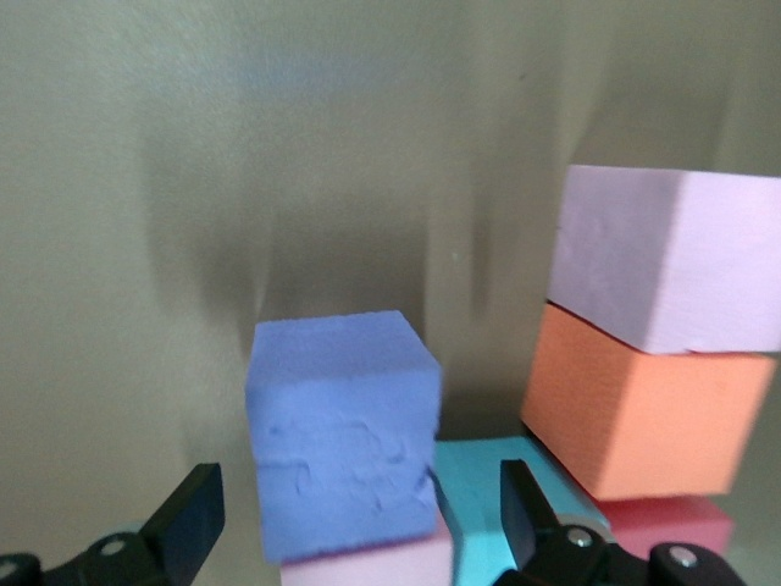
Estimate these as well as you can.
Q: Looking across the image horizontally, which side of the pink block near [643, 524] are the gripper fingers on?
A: Left.
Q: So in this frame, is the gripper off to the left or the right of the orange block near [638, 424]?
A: Left.
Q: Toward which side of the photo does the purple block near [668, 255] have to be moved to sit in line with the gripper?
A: Left.
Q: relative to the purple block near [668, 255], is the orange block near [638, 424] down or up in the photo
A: Down.
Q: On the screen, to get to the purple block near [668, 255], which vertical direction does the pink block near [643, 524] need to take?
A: Up.
